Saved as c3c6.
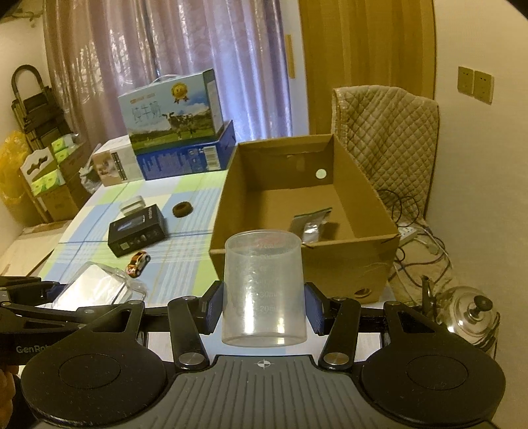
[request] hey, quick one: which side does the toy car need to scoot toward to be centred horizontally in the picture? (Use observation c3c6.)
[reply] right
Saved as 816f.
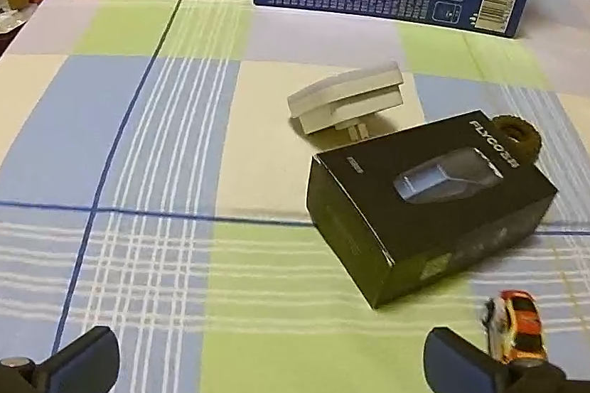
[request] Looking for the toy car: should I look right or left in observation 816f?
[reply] right
